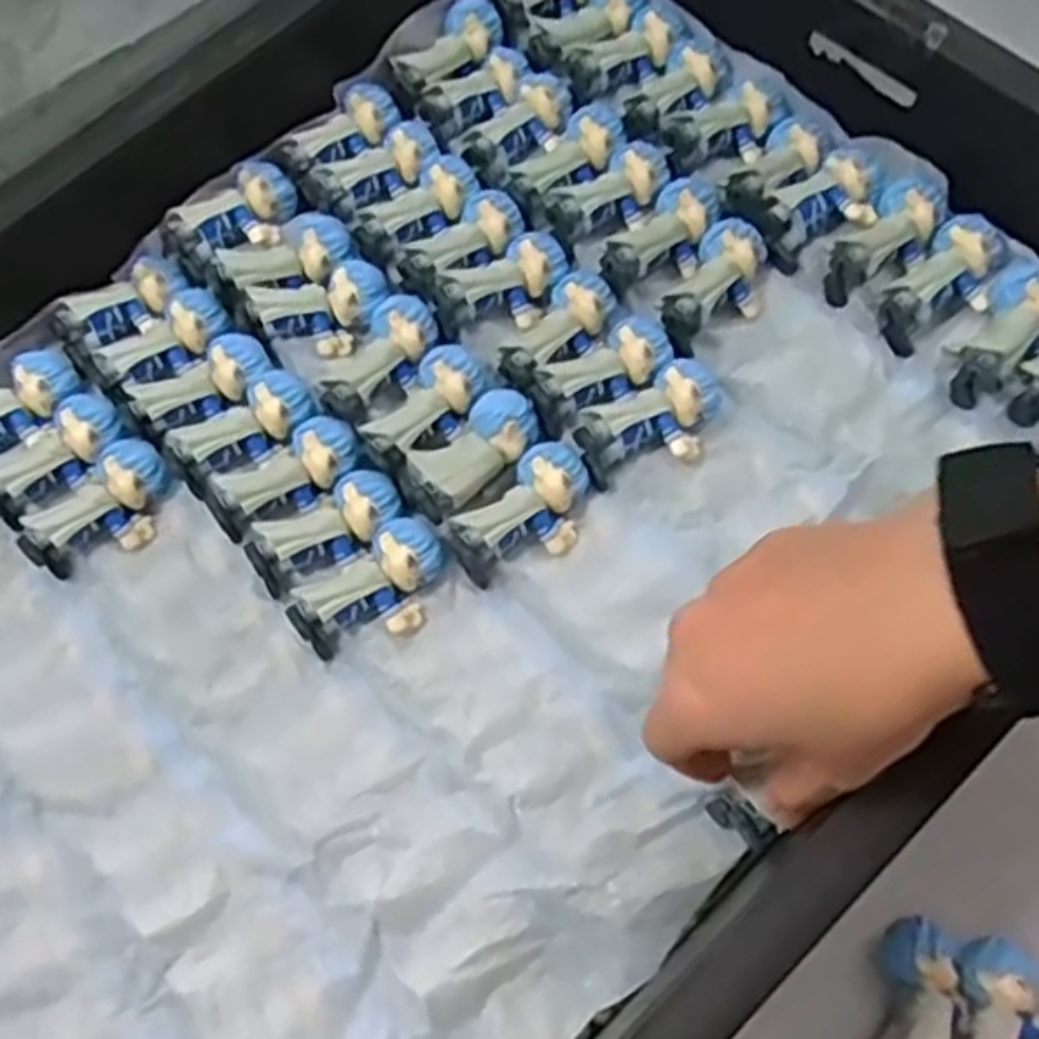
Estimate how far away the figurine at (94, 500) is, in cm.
42.5
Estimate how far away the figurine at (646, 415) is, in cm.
41.9
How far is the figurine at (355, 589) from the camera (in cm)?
40.3
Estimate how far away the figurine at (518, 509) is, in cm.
41.0
